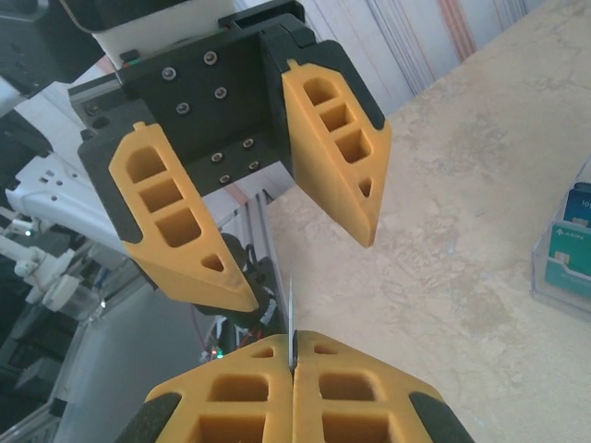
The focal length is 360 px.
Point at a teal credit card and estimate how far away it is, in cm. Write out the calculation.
Position in the image: (571, 240)
Opposite edges: (567, 289), (576, 226)
Apparent size = sqrt((576 - 567)^2 + (289 - 226)^2) = 64 px
True size: about 5.1 cm
Distance = focal length * true size / apparent size = 360 * 5.1 / 64 = 28.7 cm
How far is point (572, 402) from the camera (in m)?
0.257
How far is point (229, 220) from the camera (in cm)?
77.5
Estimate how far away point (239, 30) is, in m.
0.136
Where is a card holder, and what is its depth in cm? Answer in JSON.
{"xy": [559, 286], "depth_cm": 29.2}
